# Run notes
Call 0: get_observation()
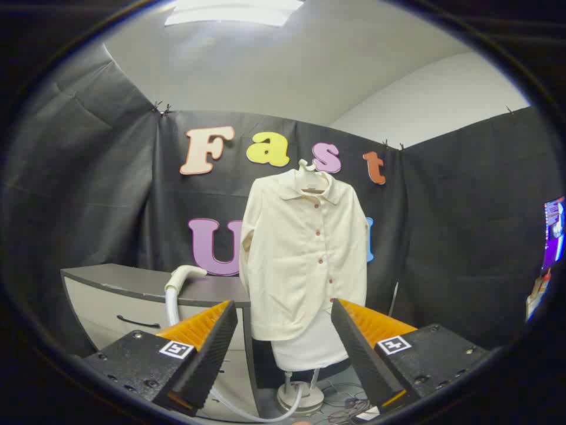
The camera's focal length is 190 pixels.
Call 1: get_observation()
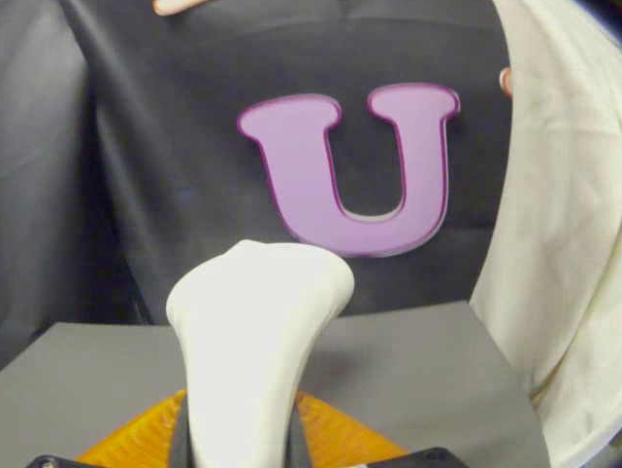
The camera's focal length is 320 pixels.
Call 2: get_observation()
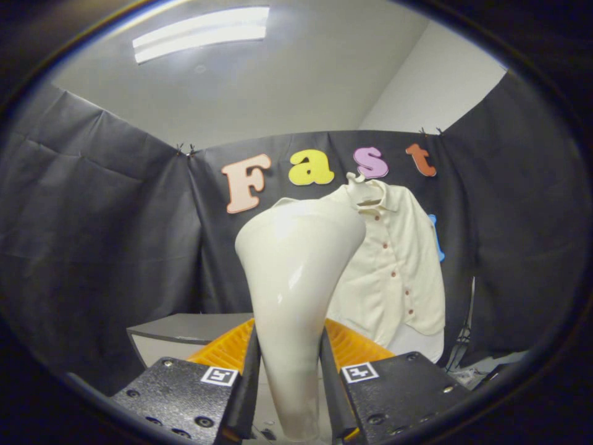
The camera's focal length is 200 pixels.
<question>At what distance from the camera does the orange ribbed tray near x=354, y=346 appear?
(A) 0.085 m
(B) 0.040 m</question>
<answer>(A)</answer>
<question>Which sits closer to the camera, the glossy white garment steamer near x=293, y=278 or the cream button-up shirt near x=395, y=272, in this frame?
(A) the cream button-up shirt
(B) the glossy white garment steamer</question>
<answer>(B)</answer>
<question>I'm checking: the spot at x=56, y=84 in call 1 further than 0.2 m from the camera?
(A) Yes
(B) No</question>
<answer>(A)</answer>
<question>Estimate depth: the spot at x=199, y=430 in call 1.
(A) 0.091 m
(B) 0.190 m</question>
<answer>(A)</answer>
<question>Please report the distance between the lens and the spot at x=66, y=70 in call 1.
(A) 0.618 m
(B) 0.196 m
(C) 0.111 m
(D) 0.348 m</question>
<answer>(D)</answer>
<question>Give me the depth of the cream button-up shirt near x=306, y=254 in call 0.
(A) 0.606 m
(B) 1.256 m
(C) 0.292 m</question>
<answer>(A)</answer>
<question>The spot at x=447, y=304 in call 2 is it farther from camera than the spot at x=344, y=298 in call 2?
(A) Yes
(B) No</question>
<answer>(A)</answer>
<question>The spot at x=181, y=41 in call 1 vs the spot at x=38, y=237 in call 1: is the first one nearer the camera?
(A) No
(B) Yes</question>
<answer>(A)</answer>
